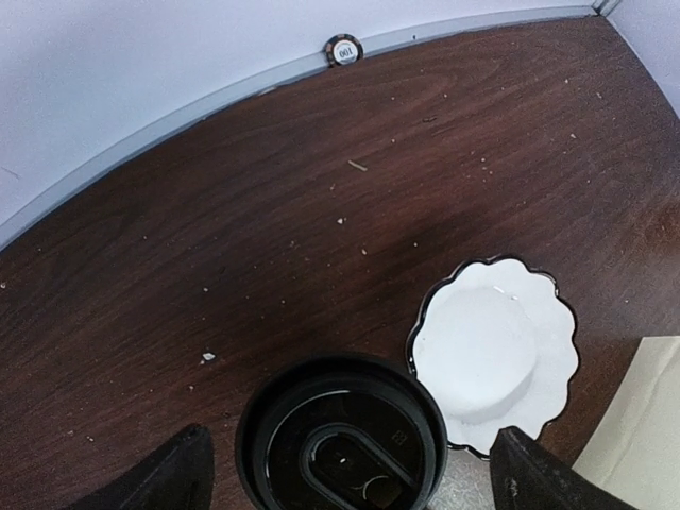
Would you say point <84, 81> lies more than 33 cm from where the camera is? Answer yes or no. No.
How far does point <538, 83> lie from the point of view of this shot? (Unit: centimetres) About 33.2 cm.
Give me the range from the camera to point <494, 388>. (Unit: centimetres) About 24.9 cm.
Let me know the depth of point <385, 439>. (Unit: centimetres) About 12.6 cm.
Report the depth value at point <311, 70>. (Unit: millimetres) About 300 mm.
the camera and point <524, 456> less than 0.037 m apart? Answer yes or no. No.
